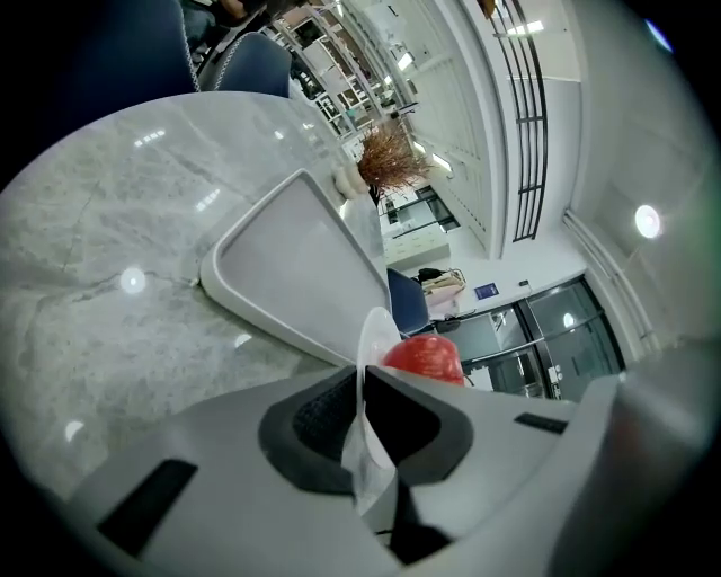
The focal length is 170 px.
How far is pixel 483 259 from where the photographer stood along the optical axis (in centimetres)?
334.3

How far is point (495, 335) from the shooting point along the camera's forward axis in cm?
277.9

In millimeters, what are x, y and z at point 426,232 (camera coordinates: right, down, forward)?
(1680, -1368, 4011)

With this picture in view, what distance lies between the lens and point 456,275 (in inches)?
120.72

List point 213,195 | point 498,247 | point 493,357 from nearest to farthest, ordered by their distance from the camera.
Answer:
point 213,195 → point 493,357 → point 498,247

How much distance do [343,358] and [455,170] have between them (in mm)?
4984

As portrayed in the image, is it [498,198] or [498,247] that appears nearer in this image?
[498,198]

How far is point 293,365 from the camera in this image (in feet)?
0.571

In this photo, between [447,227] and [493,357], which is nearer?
[493,357]

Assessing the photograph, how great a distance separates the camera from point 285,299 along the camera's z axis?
185mm

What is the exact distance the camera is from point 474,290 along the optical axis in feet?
10.329

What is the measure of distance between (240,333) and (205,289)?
49 mm

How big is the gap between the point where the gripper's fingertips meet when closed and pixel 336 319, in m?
0.157

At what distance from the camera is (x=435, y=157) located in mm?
3574

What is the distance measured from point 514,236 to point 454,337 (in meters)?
2.629

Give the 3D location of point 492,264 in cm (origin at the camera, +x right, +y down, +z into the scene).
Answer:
(294.4, -50.4, 318.9)

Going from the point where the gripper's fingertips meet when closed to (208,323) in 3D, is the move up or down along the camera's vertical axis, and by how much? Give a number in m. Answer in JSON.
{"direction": "up", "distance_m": 0.023}

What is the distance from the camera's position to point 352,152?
3.907 meters

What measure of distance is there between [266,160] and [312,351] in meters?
0.296

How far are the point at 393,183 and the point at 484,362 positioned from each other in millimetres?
3585

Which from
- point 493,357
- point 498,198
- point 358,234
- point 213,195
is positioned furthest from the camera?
point 493,357

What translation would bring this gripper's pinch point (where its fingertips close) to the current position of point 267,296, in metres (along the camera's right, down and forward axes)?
(-0.103, -0.043, 0.054)

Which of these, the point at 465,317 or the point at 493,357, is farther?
the point at 465,317

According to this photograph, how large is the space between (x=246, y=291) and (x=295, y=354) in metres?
0.090

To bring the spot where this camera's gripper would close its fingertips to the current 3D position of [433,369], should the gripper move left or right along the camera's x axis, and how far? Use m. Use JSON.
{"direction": "right", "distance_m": 0.056}

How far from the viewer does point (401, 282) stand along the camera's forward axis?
964 mm

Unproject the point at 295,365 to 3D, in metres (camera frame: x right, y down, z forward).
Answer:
(-0.072, 0.089, 0.176)
